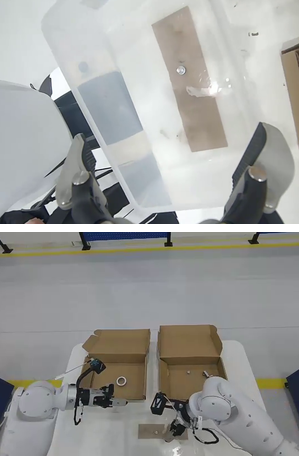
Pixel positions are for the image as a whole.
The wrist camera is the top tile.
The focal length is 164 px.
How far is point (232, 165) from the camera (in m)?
0.267
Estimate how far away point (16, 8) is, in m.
1.227
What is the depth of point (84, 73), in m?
0.226
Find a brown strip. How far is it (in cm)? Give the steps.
Pixel: (193, 116)
Endpoints: (169, 14), (210, 149)
Size in the image = √((210 − 169)² + (149 − 14)²) = 141 px
Physical size ≈ 21.6 cm
Distance = focal length × physical size / size in the image = 164 × 21.6 / 141 = 25.1 cm
